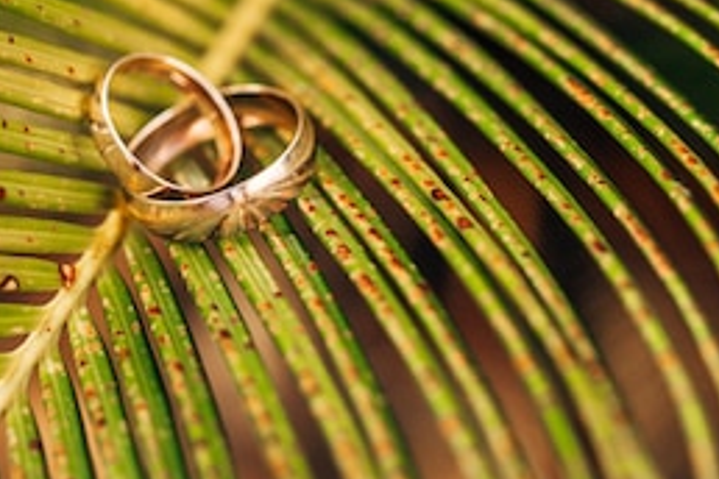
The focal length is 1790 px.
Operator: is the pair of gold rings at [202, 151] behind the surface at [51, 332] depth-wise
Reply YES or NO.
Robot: YES
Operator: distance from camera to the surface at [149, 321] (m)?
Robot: approximately 0.177 metres
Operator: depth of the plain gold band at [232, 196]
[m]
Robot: approximately 0.186 metres
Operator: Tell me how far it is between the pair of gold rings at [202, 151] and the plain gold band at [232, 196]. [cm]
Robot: approximately 2.4 centimetres
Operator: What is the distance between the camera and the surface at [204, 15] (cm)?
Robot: approximately 22.2 centimetres
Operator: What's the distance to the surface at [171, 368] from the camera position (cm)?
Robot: approximately 17.1 centimetres
